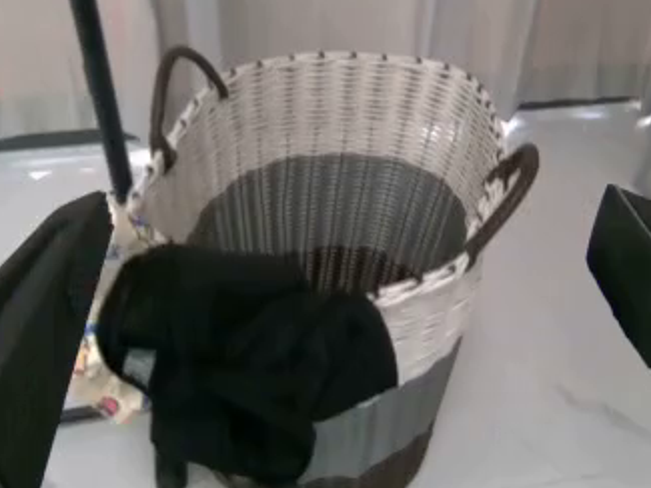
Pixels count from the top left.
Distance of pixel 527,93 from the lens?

5.1 feet

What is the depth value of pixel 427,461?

2.9 feet

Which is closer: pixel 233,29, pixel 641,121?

pixel 233,29

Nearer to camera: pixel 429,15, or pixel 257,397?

pixel 257,397

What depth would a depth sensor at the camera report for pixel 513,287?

3.7 feet

